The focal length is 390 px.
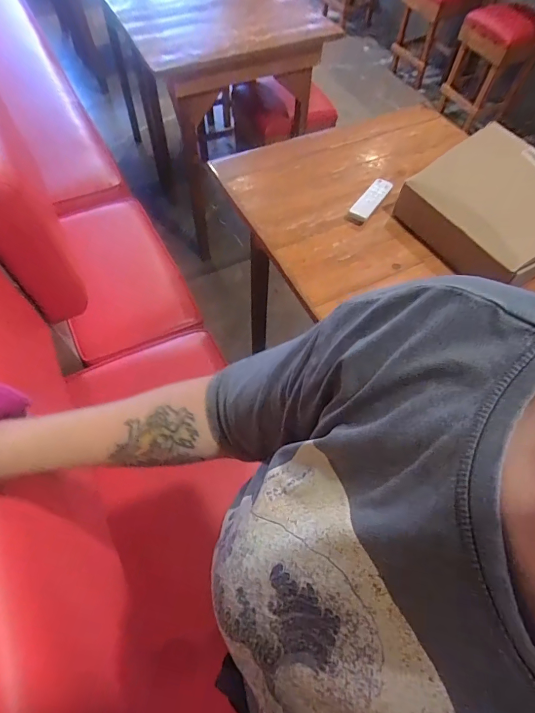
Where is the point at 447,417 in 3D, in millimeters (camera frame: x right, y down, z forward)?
(90, 31, 194)

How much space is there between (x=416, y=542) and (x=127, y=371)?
790 mm

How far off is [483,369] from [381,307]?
6.9 cm

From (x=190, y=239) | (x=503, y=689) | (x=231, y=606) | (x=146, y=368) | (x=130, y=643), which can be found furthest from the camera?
(x=190, y=239)

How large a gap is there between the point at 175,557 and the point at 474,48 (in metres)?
2.74

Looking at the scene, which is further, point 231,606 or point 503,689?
point 231,606

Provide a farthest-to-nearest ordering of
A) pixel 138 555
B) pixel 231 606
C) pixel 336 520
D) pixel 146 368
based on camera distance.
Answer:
pixel 146 368, pixel 138 555, pixel 231 606, pixel 336 520

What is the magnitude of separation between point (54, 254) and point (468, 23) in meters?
2.54

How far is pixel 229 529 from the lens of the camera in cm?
28.4

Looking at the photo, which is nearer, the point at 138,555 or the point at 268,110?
the point at 138,555

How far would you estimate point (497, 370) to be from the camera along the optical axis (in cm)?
19.2

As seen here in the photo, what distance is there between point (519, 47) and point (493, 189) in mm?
1978

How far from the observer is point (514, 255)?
0.69 m

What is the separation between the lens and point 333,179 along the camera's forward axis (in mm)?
864

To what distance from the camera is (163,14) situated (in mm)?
1164

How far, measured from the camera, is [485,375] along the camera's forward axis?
193mm

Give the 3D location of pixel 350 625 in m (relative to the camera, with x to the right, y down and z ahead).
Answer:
(0.044, 0.144, 0.207)

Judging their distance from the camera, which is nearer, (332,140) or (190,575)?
(190,575)

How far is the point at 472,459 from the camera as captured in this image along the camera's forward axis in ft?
0.59

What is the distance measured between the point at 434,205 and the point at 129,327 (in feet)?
2.67

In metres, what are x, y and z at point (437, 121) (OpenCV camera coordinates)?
(0.420, -0.583, 0.959)

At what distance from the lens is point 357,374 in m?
0.23

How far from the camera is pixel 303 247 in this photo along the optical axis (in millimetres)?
744
